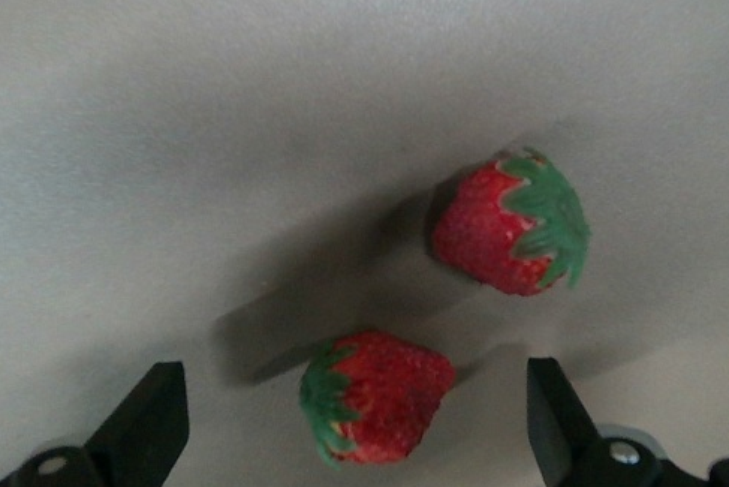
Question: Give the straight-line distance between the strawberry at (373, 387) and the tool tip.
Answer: Around 2.6 cm.

